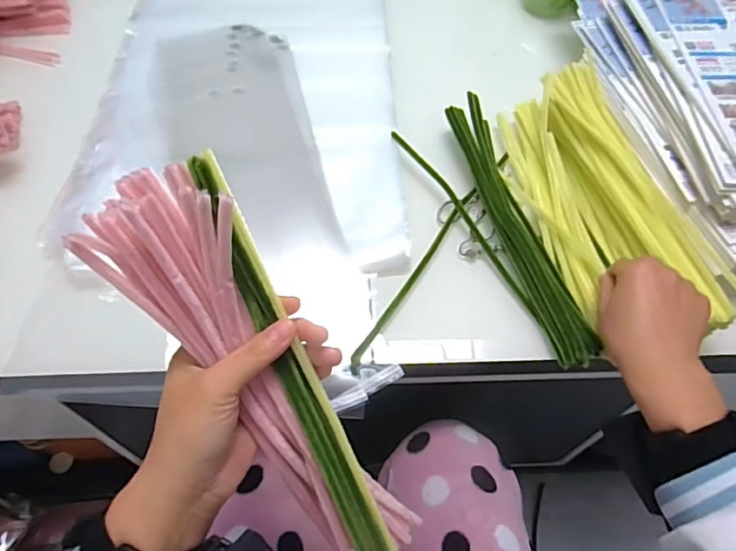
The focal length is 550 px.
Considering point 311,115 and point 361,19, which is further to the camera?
point 361,19

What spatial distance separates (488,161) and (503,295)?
145mm

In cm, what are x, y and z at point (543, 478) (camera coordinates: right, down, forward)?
(30.2, 35.0, 92.0)

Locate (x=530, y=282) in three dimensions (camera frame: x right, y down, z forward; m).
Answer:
(0.146, 0.006, 0.488)

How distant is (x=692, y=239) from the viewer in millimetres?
463

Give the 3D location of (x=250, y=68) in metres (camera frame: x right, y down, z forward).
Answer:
(-0.134, -0.237, 0.639)

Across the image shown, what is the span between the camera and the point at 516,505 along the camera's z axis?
51.5 centimetres

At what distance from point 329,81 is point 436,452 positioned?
0.423 meters

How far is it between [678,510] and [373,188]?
368 mm

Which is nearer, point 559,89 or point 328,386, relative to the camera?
point 328,386

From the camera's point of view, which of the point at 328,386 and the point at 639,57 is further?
the point at 639,57

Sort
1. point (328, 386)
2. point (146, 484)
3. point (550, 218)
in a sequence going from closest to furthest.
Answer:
point (146, 484)
point (328, 386)
point (550, 218)

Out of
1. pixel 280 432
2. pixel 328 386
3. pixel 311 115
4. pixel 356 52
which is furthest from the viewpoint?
pixel 356 52

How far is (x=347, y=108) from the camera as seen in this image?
24.03 inches

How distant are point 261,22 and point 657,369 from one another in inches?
23.30

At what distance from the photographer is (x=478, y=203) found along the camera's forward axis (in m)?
0.549

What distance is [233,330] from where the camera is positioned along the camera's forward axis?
0.967 ft

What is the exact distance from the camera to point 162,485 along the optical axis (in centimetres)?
28.3

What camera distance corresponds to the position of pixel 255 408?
31.3 cm

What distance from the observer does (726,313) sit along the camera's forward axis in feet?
1.416

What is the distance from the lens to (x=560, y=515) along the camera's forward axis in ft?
2.926

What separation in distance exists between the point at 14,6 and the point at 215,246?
0.631m

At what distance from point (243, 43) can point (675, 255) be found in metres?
0.525
